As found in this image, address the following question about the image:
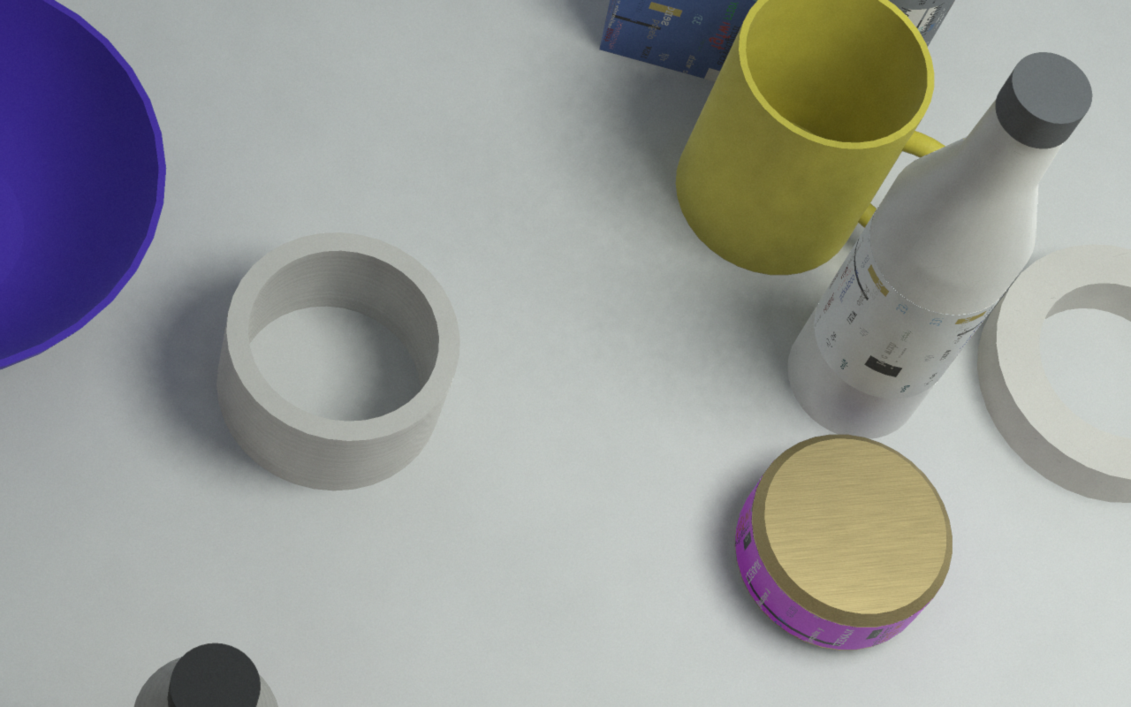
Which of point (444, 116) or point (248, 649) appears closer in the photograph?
point (248, 649)

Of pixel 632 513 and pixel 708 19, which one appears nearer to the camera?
pixel 632 513

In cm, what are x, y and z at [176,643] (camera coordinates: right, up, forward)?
(-15.1, -11.2, 96.3)

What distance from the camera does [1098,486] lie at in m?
1.066

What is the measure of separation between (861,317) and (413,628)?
8.55 inches

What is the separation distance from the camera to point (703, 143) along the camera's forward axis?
1.063m

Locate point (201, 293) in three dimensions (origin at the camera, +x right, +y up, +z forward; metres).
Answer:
(-0.152, 0.025, 1.034)

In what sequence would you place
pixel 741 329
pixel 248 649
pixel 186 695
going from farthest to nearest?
1. pixel 741 329
2. pixel 248 649
3. pixel 186 695

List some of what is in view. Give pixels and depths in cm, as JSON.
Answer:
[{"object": "mug", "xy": [784, 171], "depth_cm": 102.5}, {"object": "can", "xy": [843, 542], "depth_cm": 100.3}]

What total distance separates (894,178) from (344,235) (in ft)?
0.897

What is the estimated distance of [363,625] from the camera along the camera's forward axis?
98.2cm

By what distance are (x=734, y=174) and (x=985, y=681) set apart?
0.772ft

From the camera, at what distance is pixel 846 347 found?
101.6 cm

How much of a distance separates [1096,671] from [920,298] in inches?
7.59

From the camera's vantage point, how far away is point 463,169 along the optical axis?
3.569 feet

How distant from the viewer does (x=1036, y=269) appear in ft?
3.597

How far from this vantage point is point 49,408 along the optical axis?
0.997 m

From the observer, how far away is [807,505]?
1.007 meters
